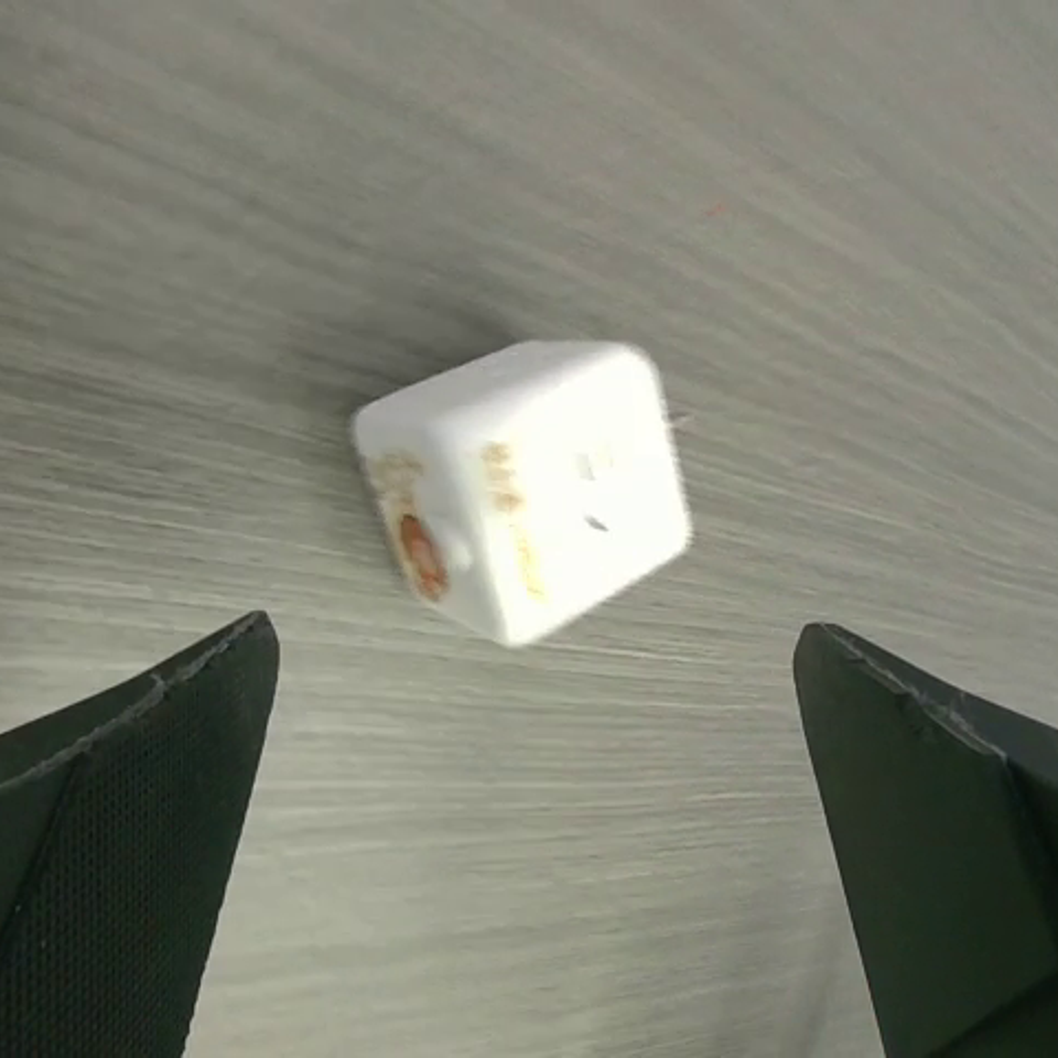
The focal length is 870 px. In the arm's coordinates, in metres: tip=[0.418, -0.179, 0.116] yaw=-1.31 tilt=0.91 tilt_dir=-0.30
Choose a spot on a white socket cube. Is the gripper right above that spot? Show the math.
White socket cube: pixel (525, 490)
Where the gripper would land: (337, 559)
Offset right in the picture ≈ 0.020 m
Offset up in the picture ≈ 0.022 m
Picture right, in the arm's axes = (cos(yaw), sin(yaw)) = (cos(-1.31), sin(-1.31)) = (0.258, -0.966)
Picture up, in the arm's axes = (-sin(yaw), cos(yaw)) = (0.966, 0.258)
Move = offset right * picture right + offset up * picture up = 0.020 * (0.258, -0.966) + 0.022 * (0.966, 0.258) = (0.026, -0.014) m
Goal = tip + move = (0.418, -0.179) + (0.026, -0.014) = (0.444, -0.193) m
Length of the move = sqrt(0.026^2 + (-0.014)^2) = 0.030 m
Lined up (within 0.02 m)? 0.030 >= 0.02, so no
